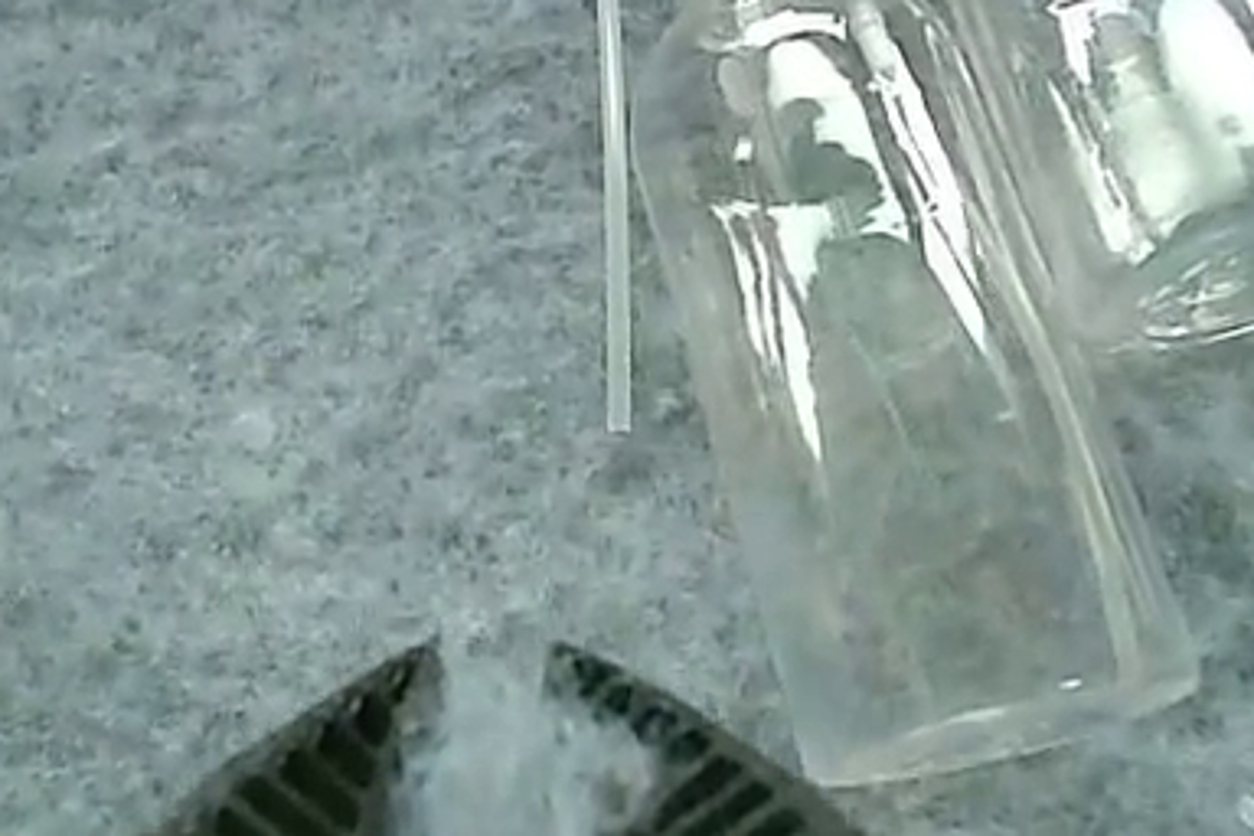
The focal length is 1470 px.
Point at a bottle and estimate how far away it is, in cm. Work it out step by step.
Position in the image: (948, 553)
Endpoints: (693, 371), (1021, 272)
Apparent span = sqrt((1021 - 693)**2 + (371 - 272)**2) = 343 px
Actual span ~ 4.6 cm
Depth = focal length * actual span / apparent span = 1470 * 4.6 / 343 = 19.7 cm
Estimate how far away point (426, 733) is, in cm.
12.3
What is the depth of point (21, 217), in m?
0.203
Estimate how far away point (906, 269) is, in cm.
19.7
